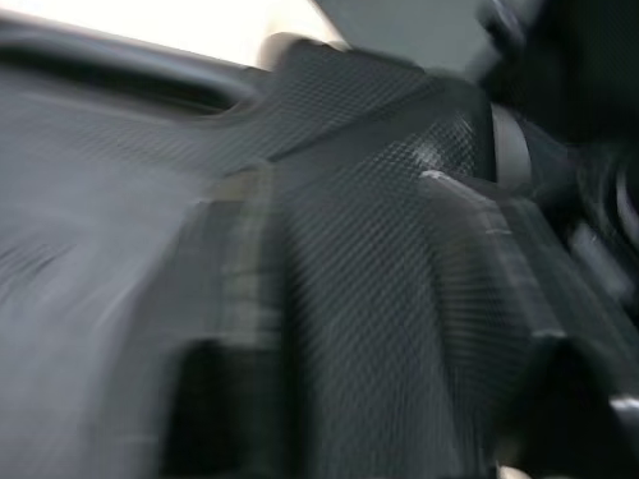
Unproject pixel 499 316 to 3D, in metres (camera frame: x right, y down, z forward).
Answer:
(0.023, 0.010, 0.063)

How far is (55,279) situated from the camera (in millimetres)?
147

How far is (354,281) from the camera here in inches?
4.55

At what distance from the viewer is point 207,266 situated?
64 mm

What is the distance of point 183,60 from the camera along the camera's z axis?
19.9cm

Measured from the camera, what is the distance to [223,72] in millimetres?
200

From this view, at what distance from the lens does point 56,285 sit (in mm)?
146

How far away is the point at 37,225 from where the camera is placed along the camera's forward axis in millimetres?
155

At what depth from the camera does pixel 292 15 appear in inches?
11.38

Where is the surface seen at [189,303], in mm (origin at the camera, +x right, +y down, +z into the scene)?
(-15, 8, 60)

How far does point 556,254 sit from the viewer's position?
69mm
